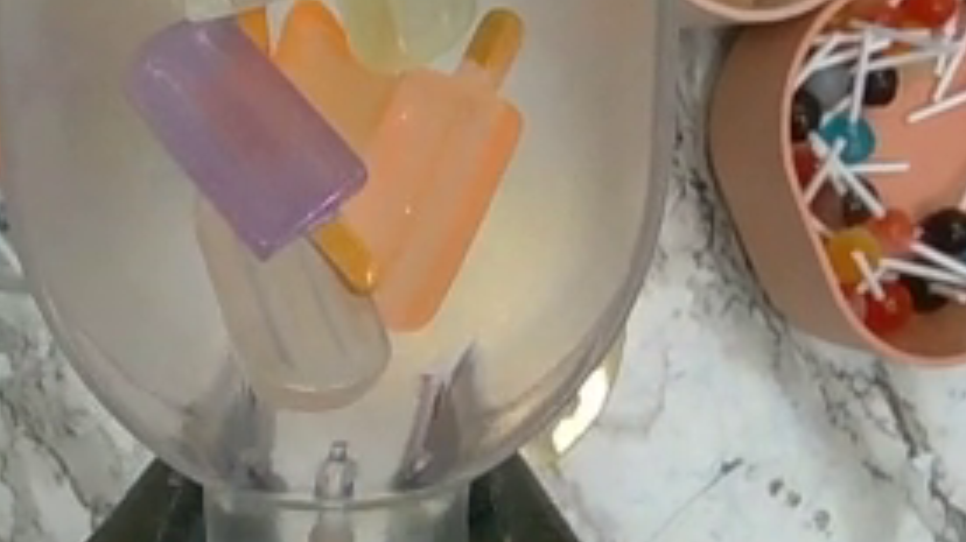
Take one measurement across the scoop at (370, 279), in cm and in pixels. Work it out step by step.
Physical size: about 5.5 cm
Edges: (29, 279), (638, 279)
Size in the image = 638 - 29 = 609 px
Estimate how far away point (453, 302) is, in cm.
12.5
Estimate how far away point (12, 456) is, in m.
0.320
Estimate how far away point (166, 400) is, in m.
0.125
